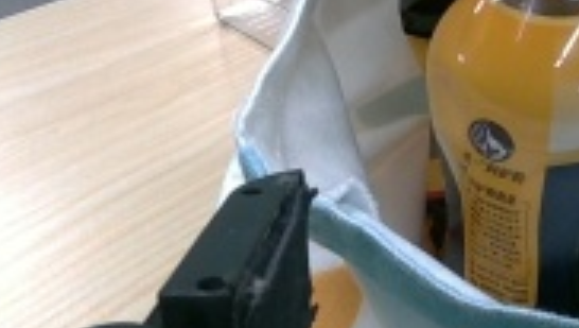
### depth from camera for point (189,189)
~0.335 m.

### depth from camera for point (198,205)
~0.325 m.

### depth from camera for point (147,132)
~0.378 m.

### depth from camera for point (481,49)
~0.149 m.

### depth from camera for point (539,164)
~0.149 m.

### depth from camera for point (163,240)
~0.309 m.

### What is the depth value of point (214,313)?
~0.071 m.

